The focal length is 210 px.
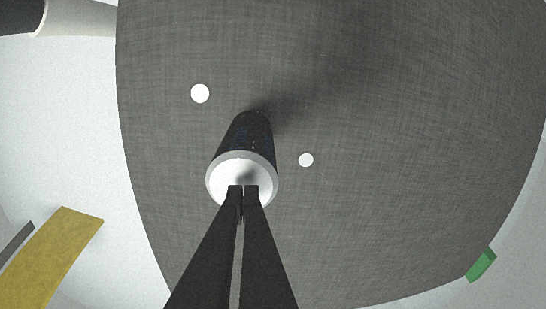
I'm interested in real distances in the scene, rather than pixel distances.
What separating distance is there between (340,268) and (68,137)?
1636 millimetres

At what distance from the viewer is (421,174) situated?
0.31m

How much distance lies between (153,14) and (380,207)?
0.46 metres

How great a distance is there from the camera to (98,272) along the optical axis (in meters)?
1.58

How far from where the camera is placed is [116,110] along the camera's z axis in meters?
0.88

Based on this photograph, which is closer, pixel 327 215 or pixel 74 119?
pixel 327 215

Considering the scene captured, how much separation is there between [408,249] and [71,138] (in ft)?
5.82

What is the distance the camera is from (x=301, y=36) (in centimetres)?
22.0

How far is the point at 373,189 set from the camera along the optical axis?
0.31 metres

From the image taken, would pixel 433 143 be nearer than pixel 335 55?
No

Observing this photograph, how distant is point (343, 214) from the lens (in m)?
0.33

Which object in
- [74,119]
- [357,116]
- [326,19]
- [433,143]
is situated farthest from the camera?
[74,119]

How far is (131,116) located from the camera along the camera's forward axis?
0.25 m

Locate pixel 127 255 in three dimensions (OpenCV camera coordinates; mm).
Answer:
(-1272, 894, 1377)

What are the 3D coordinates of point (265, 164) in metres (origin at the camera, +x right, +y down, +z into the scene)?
(-0.005, 0.006, 0.139)

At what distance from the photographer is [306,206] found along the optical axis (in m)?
0.32

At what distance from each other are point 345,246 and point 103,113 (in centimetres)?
127.1
